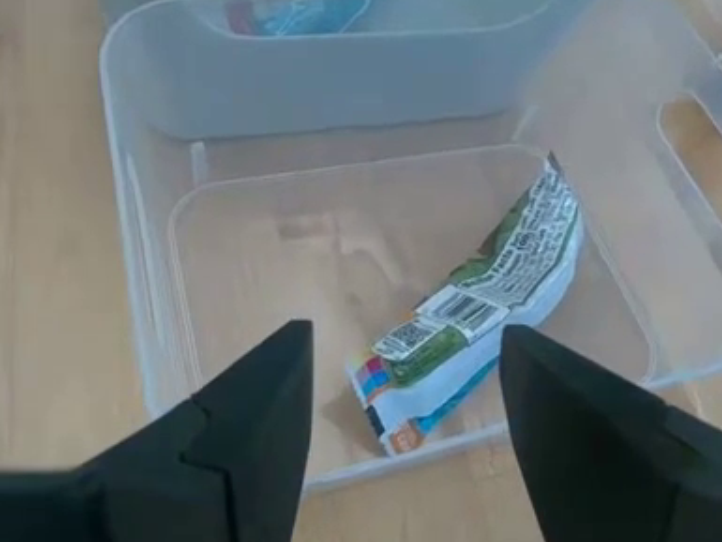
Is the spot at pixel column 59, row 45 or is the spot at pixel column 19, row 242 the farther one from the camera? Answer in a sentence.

It's the spot at pixel column 59, row 45.

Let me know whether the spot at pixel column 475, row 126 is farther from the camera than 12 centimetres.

Yes

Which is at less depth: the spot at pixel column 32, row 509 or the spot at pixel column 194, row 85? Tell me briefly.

Looks like the spot at pixel column 32, row 509.

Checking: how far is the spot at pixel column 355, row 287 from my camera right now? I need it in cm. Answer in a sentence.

It's 22.8 centimetres away.

